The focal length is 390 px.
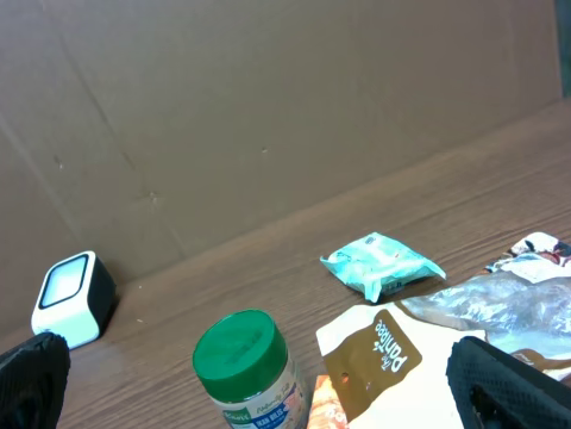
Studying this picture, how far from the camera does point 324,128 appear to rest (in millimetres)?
602

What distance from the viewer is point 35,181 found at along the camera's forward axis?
0.58 metres

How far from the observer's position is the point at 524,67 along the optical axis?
0.60 metres

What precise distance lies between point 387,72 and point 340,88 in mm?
73

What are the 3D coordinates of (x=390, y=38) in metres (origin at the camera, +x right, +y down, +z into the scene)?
(0.152, -0.254, 0.562)

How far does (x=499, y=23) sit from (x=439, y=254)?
15.31 inches

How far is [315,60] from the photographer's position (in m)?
0.56

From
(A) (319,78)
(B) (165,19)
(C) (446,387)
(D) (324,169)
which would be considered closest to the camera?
(C) (446,387)

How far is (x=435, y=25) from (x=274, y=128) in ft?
0.90

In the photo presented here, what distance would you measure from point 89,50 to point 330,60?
340 mm

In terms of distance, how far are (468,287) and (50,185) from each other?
1.942ft

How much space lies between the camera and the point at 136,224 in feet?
2.07

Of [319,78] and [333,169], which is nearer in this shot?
[319,78]

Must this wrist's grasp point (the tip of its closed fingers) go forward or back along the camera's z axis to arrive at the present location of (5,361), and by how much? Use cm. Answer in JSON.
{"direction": "back", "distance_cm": 2.3}

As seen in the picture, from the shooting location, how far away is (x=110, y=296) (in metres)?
0.58

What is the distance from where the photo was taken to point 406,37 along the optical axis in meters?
0.56

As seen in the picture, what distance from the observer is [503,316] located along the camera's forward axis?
0.27 m

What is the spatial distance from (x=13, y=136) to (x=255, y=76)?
37.1 cm

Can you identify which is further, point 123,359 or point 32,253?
point 32,253

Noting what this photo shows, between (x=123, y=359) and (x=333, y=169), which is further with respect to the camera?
(x=333, y=169)

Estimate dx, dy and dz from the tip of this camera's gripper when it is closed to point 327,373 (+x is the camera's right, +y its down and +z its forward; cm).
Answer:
(3.7, 8.8, 20.4)

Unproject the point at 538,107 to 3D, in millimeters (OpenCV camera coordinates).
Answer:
(403, -170, 629)

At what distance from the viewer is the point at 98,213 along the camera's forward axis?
2.015 feet

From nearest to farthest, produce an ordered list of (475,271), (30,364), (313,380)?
(30,364) < (313,380) < (475,271)

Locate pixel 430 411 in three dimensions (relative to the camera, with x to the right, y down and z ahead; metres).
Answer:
(0.083, 0.114, 0.226)

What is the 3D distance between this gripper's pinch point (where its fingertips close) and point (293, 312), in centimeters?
32.7

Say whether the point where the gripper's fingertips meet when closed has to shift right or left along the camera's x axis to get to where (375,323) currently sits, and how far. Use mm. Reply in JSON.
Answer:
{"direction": "right", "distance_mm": 75}
